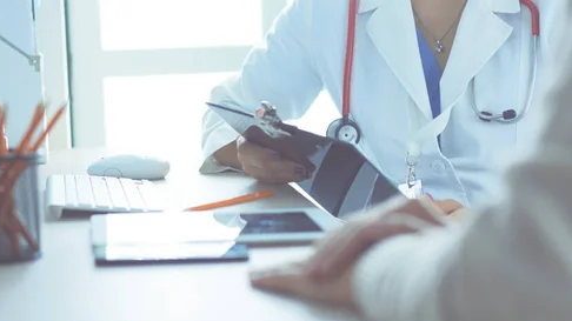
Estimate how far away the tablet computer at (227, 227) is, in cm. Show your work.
Edges: (91, 229), (339, 224)
Real span across the view ≈ 28.1 cm
Span in pixels = √((339 − 91)² + (229 − 224)²) = 248 px
Focal length ≈ 880 px
Depth = focal length × real span ÷ span in pixels = 880 × 28.1 ÷ 248 = 99.7 cm
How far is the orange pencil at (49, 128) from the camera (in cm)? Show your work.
Edges: (66, 104), (29, 152)
Real span across the view ≈ 6.4 cm
Span in pixels = √((66 − 29)² + (152 − 104)²) = 61 px
Depth = focal length × real span ÷ span in pixels = 880 × 6.4 ÷ 61 = 92.3 cm
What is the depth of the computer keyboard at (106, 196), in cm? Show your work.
Edges: (45, 200), (163, 194)
Real span across the view ≈ 16.0 cm
Span in pixels = √((163 − 45)² + (200 − 194)²) = 118 px
Depth = focal length × real span ÷ span in pixels = 880 × 16.0 ÷ 118 = 119.3 cm
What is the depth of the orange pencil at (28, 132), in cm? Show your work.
Edges: (43, 103), (18, 154)
Real span across the view ≈ 5.8 cm
Span in pixels = √((43 − 18)² + (154 − 103)²) = 57 px
Depth = focal length × real span ÷ span in pixels = 880 × 5.8 ÷ 57 = 89.5 cm
